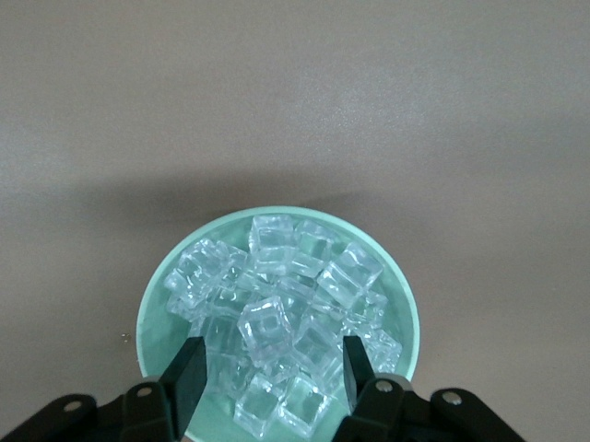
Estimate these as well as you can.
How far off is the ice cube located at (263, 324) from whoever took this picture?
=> 185 millimetres
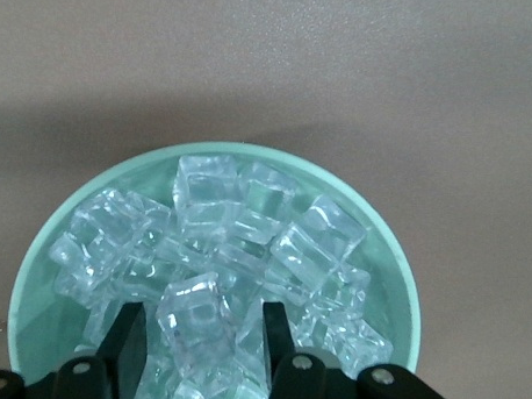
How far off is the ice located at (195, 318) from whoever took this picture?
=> 159 millimetres
